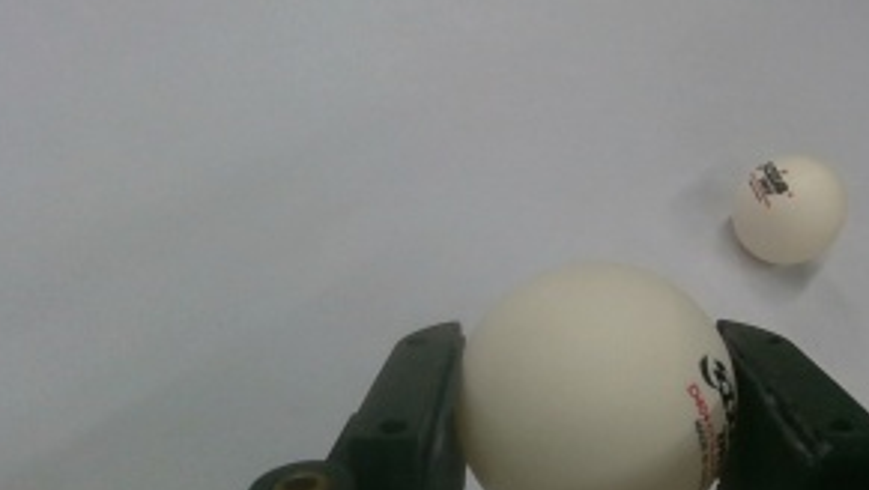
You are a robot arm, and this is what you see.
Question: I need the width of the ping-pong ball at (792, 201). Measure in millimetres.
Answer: 38 mm

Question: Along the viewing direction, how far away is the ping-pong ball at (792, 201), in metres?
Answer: 0.223 m

